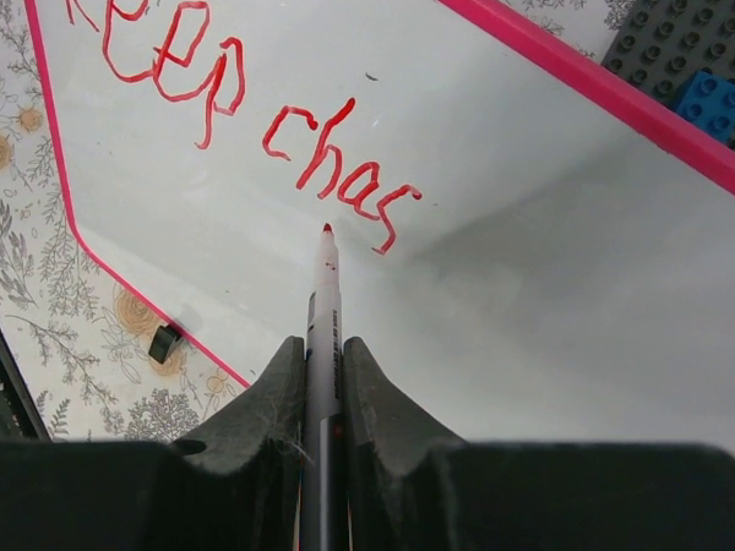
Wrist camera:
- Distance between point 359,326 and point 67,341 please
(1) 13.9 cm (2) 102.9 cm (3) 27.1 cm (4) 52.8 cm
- 3
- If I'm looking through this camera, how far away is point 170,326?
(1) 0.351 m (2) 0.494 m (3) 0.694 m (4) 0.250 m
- 1
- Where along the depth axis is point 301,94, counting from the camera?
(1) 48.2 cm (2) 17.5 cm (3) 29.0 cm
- 2
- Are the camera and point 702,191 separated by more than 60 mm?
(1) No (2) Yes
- 2
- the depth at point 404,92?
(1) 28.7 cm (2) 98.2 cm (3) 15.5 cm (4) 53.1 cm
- 3
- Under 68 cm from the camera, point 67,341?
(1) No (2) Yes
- 2
